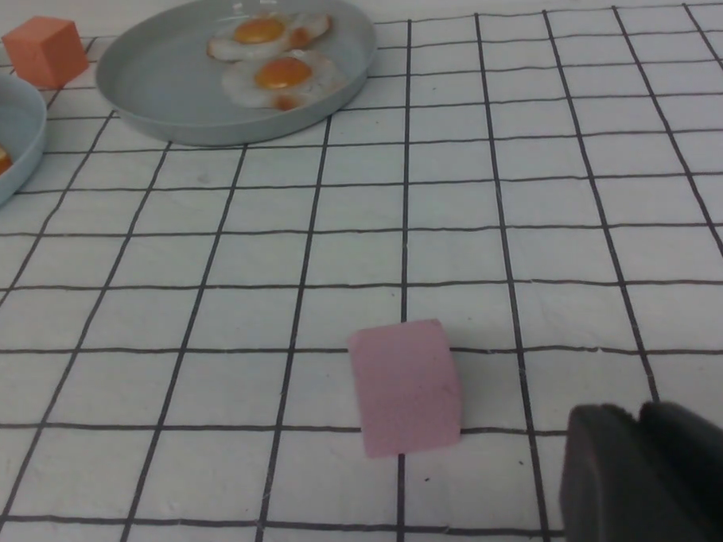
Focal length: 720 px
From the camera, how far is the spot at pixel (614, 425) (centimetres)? From where the picture was taken, the spot at pixel (614, 425) is about 10.1 centimetres away.
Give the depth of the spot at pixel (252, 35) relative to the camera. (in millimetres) From the viewpoint of this photo, the spot at pixel (252, 35) is 512 millimetres away.
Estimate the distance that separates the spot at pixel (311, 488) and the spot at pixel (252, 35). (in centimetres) The 3D distance between the spot at pixel (311, 488) and the spot at pixel (252, 35) comes to 35.7 centimetres.
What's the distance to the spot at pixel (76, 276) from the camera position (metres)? The estimated depth of the spot at pixel (76, 276) from the camera is 0.354 metres.
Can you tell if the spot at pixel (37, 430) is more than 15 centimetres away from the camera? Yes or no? yes
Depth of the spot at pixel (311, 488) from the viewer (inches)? Relative to the camera, the spot at pixel (311, 488) sits at a depth of 10.2 inches.
